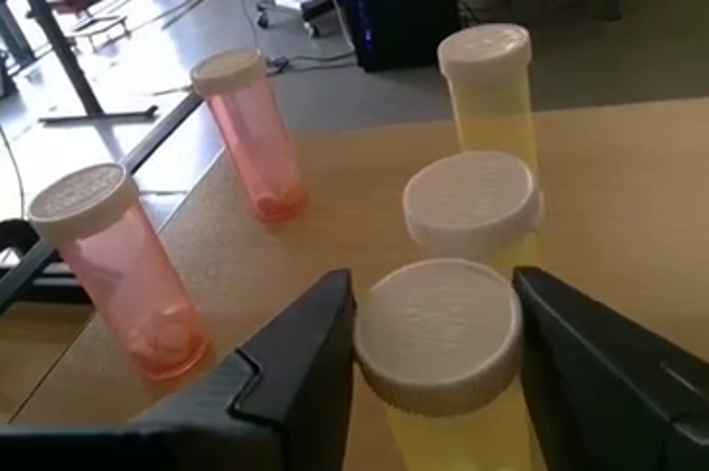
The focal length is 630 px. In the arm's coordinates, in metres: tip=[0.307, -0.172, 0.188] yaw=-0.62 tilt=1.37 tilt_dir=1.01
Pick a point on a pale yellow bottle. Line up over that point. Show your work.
Pale yellow bottle: at (437, 327)
Going straight down, the gripper lands at: (444, 292)
Offset right in the image ≈ -0.001 m
Offset up in the image ≈ -0.013 m
Image right, in the arm's axes = (cos(yaw), sin(yaw)) = (cos(-0.62), sin(-0.62)) = (0.814, -0.581)
Image up, in the arm's axes = (-sin(yaw), cos(yaw)) = (0.581, 0.814)
Move = offset right * image right + offset up * image up = -0.001 * (0.814, -0.581) + (-0.013) * (0.581, 0.814) = (-0.008, -0.010) m
New position = tip + move = (0.307, -0.172) + (-0.008, -0.010) = (0.299, -0.182) m
Distance to move = sqrt((-0.008)^2 + (-0.010)^2) = 0.013 m
Lined up before moving (within 0.02 m)? 0.013 < 0.02, so yes
